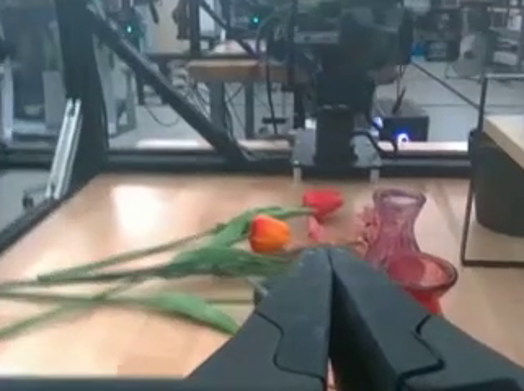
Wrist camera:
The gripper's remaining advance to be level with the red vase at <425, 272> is 6.5 in.
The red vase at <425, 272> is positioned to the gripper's right.
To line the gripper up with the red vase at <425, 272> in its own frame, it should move 2.9 in right and 3.7 in down.
